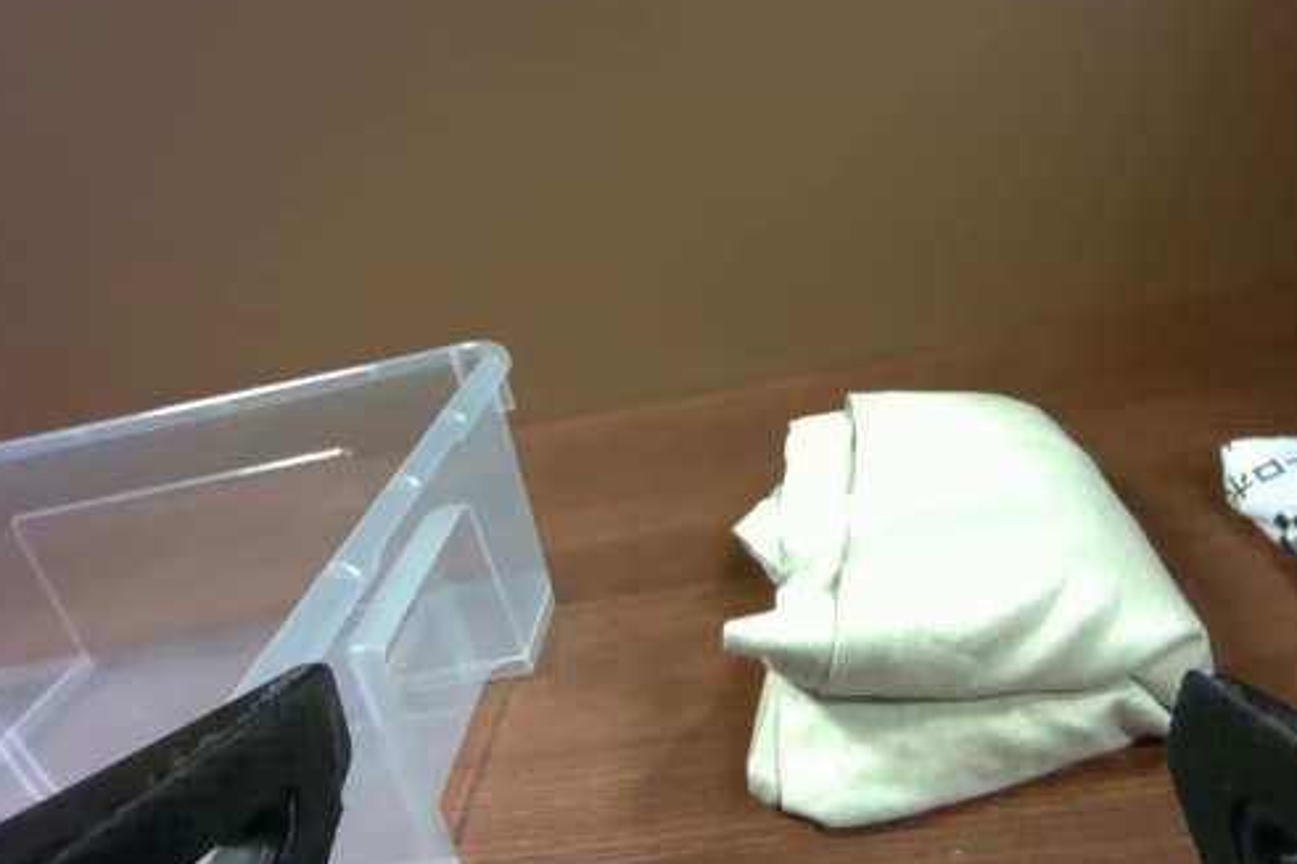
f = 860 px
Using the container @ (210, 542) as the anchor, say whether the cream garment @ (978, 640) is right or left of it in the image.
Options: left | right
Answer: right
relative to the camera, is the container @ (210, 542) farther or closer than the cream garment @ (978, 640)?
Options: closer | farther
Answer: farther
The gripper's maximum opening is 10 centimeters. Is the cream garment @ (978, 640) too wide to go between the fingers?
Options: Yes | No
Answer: Yes
